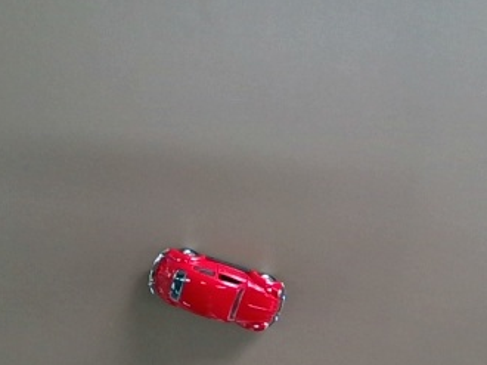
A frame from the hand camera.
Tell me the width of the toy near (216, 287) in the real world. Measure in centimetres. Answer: 4.5 centimetres
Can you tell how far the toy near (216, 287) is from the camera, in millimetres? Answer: 454 millimetres
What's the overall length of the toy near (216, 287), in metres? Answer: 0.110 metres
